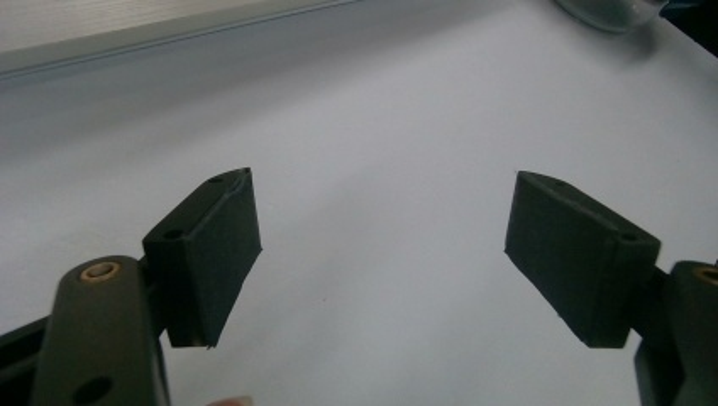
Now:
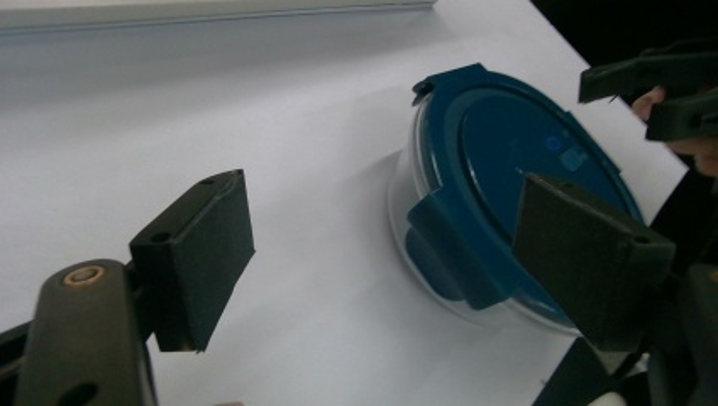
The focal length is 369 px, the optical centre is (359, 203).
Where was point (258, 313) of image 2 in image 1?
[364, 303]
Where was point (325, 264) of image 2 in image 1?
[420, 250]
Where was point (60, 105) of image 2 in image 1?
[154, 116]
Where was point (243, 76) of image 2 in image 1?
[311, 70]
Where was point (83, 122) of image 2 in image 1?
[177, 130]
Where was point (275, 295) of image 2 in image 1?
[377, 284]
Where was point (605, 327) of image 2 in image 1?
on the gripper
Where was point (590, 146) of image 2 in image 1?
moved
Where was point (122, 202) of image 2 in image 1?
hidden
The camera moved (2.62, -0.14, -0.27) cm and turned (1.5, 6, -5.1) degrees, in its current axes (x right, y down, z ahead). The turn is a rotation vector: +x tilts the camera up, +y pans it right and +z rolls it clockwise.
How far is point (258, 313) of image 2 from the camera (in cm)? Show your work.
In image 1: (364, 303)
Lens distortion: small
With the camera's turn undone = (364, 303) rotated by (-1.5, -6, 5.1) degrees = (316, 312)
Parallax in x = 316 - 258 = 58 px
Pixels from centre = 316 - 359 = -43 px
Depth = (focal length * move right - pixels from centre * move ahead) / parallax = (369 * 2.62 - (-43) * (-0.27)) / 58 = (966.78 - 11.61) / 58 = 955.17 / 58 = 16.5 cm
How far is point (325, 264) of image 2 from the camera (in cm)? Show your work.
In image 1: (420, 250)
Lens distortion: small
With the camera's turn undone = (420, 250) rotated by (-1.5, -6, 5.1) degrees = (376, 263)
Parallax in x = 376 - 325 = 51 px
Pixels from centre = 376 - 359 = 17 px
Depth = (focal length * move right - pixels from centre * move ahead) / parallax = (369 * 2.62 - 17 * (-0.27)) / 51 = (966.78 - (-4.59)) / 51 = 971.37 / 51 = 19.0 cm
